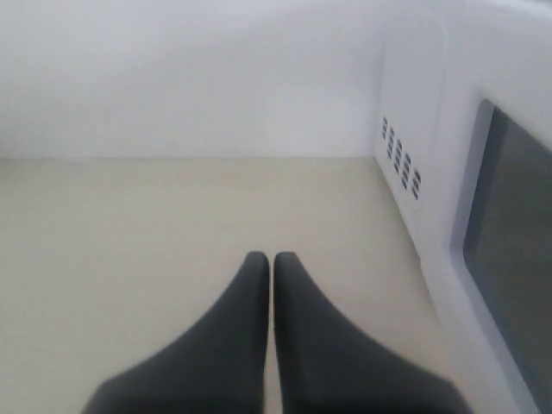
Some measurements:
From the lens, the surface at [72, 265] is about 46.3 centimetres away.
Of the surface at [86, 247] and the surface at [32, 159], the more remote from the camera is the surface at [32, 159].
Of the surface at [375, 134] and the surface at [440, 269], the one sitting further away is the surface at [375, 134].
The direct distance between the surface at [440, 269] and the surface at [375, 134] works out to 31.0 centimetres.
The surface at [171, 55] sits 59.4 centimetres from the camera.
